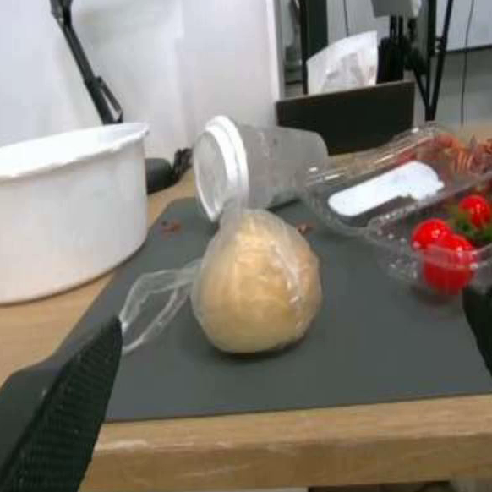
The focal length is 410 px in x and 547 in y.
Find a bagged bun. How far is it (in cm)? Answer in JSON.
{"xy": [256, 292], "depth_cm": 23.6}
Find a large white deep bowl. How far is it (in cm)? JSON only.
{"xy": [31, 218], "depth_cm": 34.1}
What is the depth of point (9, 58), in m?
0.779
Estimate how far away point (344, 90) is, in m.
0.716
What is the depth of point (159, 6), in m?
0.745
